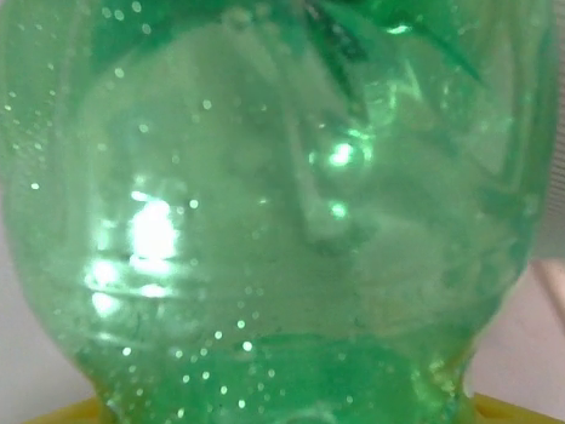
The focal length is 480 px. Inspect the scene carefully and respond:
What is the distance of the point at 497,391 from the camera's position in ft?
1.536

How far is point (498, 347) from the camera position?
0.480 metres

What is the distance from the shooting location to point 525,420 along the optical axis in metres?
0.074

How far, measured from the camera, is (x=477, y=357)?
1.489 feet

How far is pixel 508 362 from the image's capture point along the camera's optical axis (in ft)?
1.598

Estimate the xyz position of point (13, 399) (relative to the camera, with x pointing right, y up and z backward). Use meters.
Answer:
(-0.130, -0.090, -0.224)

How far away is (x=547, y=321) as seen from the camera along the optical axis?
54.8cm

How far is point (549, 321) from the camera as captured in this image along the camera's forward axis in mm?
552

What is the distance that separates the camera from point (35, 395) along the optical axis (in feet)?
0.754

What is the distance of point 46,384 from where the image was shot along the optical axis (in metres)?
0.233
